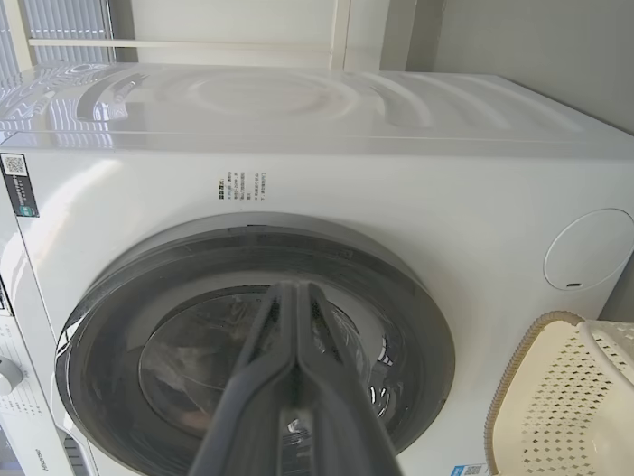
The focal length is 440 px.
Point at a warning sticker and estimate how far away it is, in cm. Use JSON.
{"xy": [240, 185], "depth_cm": 41.5}
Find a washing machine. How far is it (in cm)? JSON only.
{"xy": [120, 192], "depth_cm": 41.4}
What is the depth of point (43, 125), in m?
0.44
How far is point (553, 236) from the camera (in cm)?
45.9
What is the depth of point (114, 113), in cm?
47.9
